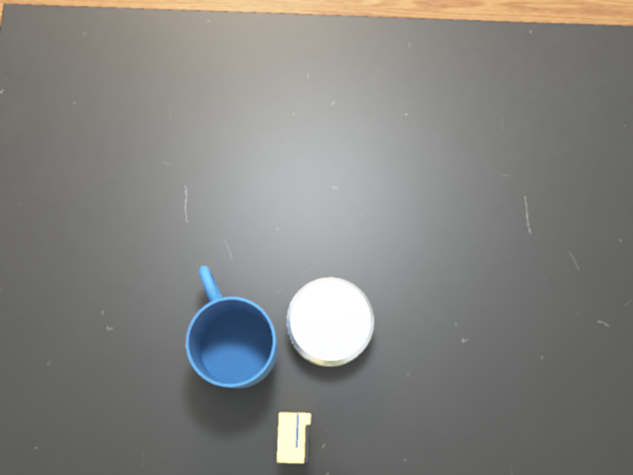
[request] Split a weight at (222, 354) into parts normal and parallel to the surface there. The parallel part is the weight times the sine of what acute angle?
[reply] 0 deg.
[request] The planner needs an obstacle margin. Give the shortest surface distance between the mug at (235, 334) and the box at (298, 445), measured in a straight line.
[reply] 3.7 cm.
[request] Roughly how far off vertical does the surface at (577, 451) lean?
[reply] 90 deg.
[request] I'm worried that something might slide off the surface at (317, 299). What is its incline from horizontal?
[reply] 0 deg.
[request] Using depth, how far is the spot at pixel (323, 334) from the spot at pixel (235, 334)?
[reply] 9.3 cm.
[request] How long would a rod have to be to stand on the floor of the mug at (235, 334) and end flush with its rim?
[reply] 7.7 cm.
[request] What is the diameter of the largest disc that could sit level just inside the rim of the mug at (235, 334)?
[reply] 7.6 cm.
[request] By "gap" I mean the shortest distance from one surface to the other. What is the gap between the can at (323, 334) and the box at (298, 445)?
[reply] 4.8 cm.
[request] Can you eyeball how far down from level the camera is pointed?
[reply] 77 deg.
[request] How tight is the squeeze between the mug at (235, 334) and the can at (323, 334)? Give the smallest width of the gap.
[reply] 1.2 cm.
